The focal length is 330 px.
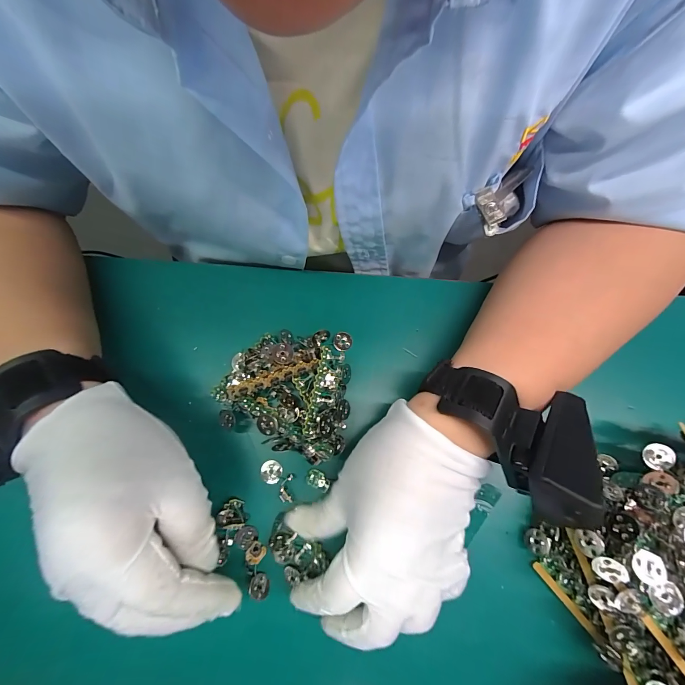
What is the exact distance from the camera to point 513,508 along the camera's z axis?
232 millimetres

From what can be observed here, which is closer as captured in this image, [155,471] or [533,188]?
[155,471]

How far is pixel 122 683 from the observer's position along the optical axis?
20.7cm

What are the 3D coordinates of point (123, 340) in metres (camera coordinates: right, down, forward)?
(-0.174, -0.002, 0.262)

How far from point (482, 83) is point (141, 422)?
248mm

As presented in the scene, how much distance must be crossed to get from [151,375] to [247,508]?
0.415 feet

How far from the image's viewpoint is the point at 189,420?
0.818ft

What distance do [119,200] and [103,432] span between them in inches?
6.47

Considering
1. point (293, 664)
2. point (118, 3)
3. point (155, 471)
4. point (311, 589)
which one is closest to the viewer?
point (118, 3)

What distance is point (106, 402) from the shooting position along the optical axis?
175 millimetres

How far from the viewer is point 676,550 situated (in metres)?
0.179

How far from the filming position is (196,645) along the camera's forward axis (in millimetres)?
216

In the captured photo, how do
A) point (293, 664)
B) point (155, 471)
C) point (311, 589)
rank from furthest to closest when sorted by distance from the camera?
point (293, 664)
point (311, 589)
point (155, 471)

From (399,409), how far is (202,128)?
0.190 metres

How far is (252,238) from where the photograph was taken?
0.236m

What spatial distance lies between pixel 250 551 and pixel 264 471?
0.166 ft

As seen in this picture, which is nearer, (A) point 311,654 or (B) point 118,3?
(B) point 118,3

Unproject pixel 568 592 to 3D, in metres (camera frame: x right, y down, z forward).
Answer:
(0.148, 0.163, 0.215)

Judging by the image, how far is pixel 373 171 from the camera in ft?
0.645

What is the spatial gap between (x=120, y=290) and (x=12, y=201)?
82 mm

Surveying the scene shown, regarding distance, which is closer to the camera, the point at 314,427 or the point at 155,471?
the point at 155,471

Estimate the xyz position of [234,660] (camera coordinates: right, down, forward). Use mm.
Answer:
(-71, 207, 214)

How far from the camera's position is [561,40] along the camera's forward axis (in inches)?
5.88
